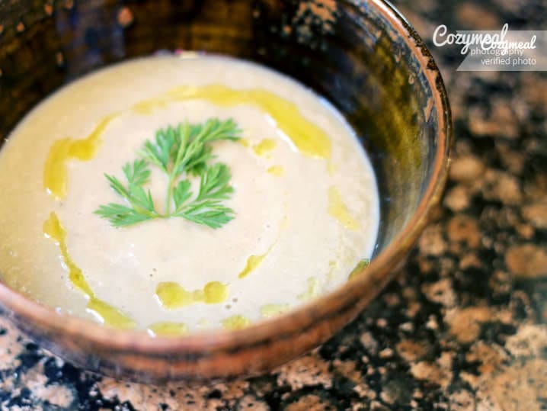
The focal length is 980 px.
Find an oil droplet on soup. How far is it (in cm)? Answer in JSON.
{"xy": [190, 297], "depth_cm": 28.0}
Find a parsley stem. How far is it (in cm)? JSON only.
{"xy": [169, 195], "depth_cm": 30.1}
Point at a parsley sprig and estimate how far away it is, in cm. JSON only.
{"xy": [178, 168], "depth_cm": 30.6}
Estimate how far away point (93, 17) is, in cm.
32.5
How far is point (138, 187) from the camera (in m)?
0.299
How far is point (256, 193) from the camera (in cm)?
30.6
